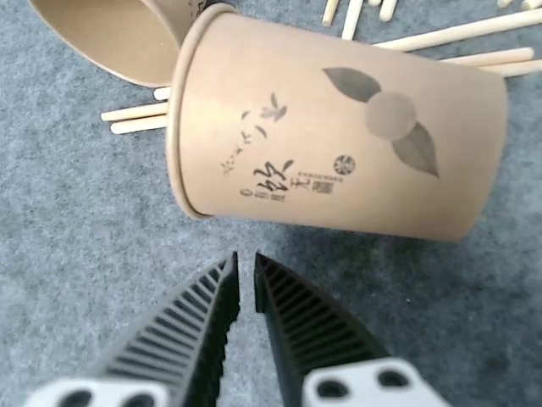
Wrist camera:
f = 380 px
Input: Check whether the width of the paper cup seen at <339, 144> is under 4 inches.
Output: Yes
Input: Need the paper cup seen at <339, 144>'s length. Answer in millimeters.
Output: 80
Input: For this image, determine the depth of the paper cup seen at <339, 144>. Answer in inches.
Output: 3.6
